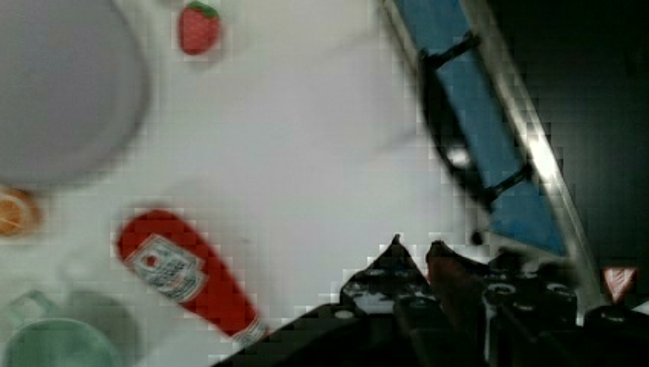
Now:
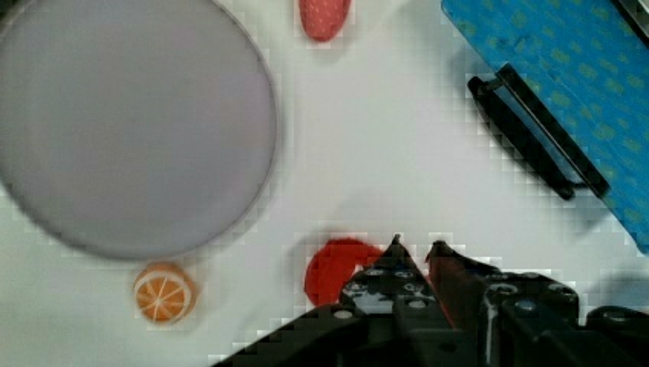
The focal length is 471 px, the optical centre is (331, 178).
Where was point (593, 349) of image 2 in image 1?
on the gripper
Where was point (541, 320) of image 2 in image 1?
on the gripper
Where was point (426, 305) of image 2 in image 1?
on the gripper
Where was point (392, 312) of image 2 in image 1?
on the gripper
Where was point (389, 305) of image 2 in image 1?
on the gripper
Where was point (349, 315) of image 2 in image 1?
on the gripper
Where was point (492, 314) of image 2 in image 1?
on the gripper
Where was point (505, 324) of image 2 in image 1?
on the gripper
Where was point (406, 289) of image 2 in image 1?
on the gripper
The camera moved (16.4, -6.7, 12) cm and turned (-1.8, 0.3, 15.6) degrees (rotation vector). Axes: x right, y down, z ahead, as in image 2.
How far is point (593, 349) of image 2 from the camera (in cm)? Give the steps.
Same point in image 1: it moves with the camera, so can't triangulate
Depth ≈ 9.4 cm
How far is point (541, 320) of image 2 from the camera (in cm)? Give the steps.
Same point in image 1: it moves with the camera, so can't triangulate
Depth ≈ 10.4 cm
